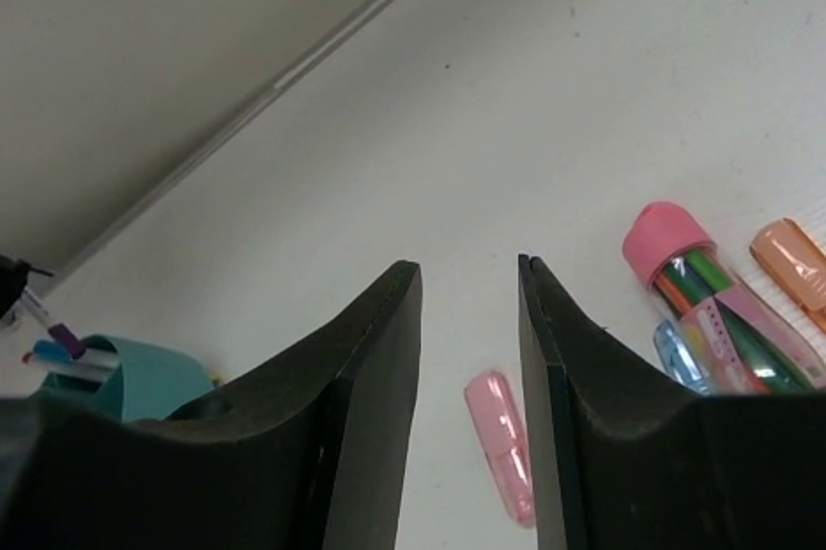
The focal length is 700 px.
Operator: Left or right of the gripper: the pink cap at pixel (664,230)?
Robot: right
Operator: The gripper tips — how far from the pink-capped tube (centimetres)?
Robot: 28.5
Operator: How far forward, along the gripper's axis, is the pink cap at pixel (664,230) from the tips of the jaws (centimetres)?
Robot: 12.7
